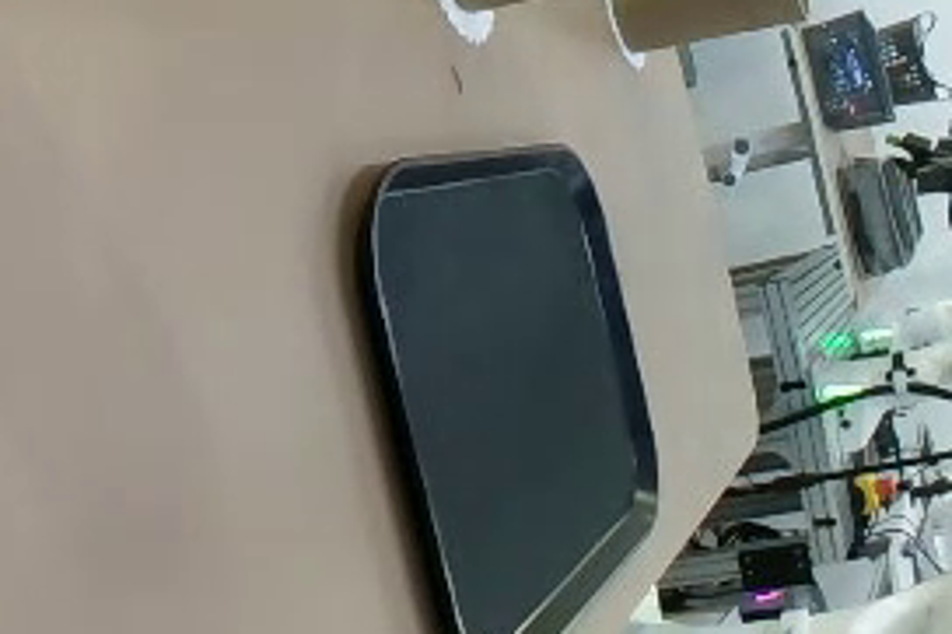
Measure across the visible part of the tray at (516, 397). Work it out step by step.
Actual size ≈ 26.8 cm
Opposite edges: (458, 154), (567, 625)
Apparent size = √((567 − 458)² + (625 − 154)²) = 483 px
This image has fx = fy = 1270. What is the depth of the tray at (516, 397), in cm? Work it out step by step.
Depth = focal length × actual size / apparent size = 1270 × 26.8 / 483 = 70.5 cm
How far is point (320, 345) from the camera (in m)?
0.531
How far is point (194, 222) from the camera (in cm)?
46.6
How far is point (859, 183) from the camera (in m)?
2.590
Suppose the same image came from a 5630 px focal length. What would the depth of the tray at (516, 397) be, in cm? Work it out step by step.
Depth = focal length × actual size / apparent size = 5630 × 26.8 / 483 = 312.4 cm
